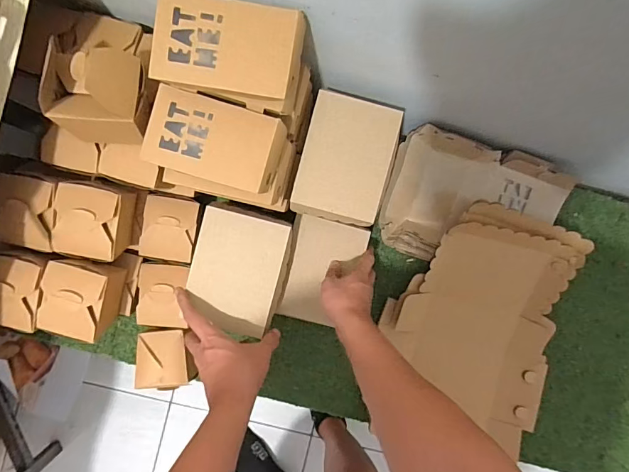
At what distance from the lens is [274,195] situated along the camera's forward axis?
1.811ft

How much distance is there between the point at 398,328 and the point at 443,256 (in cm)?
14.8

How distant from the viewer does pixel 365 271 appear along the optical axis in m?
0.630

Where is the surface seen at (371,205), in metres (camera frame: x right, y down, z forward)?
(0.081, -0.044, 0.603)

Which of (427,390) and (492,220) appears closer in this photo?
(427,390)

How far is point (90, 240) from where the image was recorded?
1.869 feet

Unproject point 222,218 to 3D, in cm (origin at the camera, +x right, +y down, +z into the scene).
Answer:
(-13.0, -2.5, 59.4)

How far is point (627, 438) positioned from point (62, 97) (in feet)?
3.486

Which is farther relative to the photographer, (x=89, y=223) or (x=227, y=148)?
(x=89, y=223)

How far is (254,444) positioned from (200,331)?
0.771 m

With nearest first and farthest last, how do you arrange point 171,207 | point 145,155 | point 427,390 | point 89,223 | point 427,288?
point 427,390 → point 145,155 → point 89,223 → point 171,207 → point 427,288

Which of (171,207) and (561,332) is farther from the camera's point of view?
(561,332)

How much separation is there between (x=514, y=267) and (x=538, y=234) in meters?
0.068

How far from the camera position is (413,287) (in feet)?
2.367

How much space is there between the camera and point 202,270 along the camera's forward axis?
596mm

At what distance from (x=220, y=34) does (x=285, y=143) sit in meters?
0.149

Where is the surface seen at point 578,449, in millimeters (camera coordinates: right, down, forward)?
(484, 391, 776)

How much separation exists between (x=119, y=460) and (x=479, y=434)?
120.1 cm

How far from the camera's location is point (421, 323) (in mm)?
743

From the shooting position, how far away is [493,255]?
2.333ft

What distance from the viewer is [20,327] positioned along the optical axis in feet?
1.871

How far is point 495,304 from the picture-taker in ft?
2.448

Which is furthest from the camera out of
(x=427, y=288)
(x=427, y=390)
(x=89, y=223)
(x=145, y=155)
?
(x=427, y=288)
